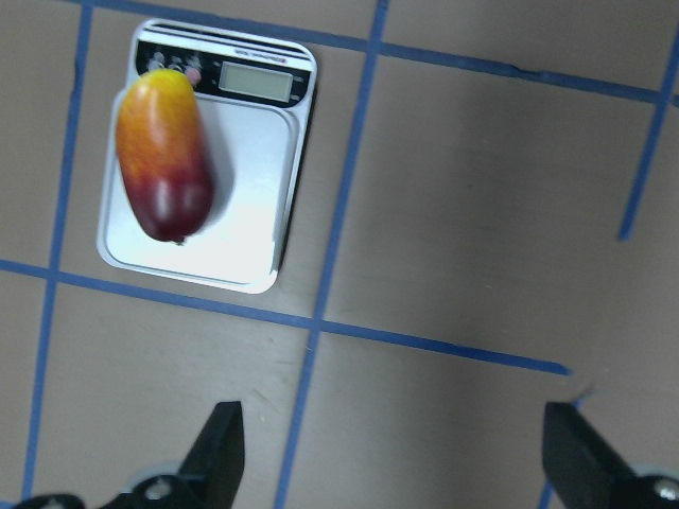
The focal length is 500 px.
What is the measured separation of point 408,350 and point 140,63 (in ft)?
1.067

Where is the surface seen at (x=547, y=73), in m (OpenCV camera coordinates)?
(0.163, -0.146, 0.403)

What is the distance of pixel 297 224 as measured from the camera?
42.6cm

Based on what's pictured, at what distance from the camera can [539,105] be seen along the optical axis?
0.407 metres

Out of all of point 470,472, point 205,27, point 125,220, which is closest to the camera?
point 205,27

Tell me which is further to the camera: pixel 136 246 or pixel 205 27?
pixel 136 246

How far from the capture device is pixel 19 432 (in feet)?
1.522

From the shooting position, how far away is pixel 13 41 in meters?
0.405

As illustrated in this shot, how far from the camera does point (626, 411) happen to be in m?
0.449

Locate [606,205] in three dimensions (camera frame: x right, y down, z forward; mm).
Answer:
(218, -41, 419)

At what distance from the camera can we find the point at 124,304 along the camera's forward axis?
17.38 inches

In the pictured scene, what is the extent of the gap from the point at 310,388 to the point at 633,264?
0.996 ft

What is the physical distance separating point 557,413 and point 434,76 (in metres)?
0.333

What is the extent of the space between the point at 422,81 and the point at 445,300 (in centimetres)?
18.7

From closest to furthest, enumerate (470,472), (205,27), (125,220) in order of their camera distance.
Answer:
(205,27), (125,220), (470,472)

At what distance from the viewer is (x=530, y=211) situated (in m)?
0.422

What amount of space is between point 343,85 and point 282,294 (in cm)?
18.4

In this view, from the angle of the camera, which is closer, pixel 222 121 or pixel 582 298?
pixel 222 121

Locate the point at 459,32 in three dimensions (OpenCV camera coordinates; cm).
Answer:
(9.0, -17.8, 39.9)

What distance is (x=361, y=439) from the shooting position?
0.458 meters

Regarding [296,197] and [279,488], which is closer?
[296,197]

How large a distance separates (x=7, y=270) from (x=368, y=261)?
319 millimetres

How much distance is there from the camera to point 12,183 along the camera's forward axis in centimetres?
42.5
